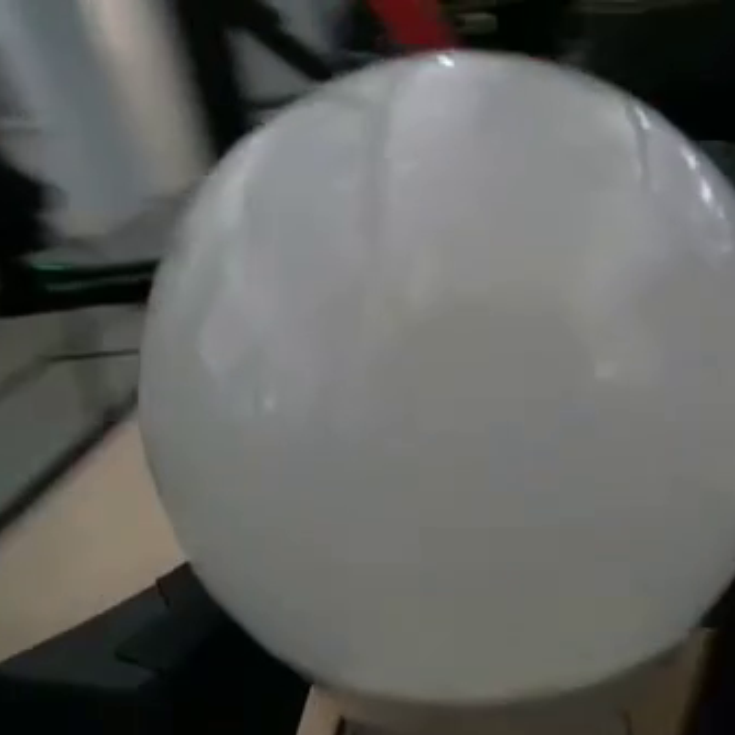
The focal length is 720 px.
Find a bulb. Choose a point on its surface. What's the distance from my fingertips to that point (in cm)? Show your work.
Where the fingertips would meet: at (528, 520), depth ≈ 10.9 cm
Bulb: at (470, 349), depth ≈ 5.9 cm
Ahead = object depth - fingertip depth = 5.9 - 10.9 = -5.0 cm
Right of the fingertips ≈ -1.0 cm
Down from the fingertips ≈ -2.2 cm
Total distance = sqrt(ahead^2 + right^2 + down^2) = sqrt((-5.0)^2 + (-1.0)^2 + (-2.2)^2) = 5.6 cm
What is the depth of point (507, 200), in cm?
6.1
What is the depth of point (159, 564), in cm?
28.1
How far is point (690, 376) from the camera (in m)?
0.061
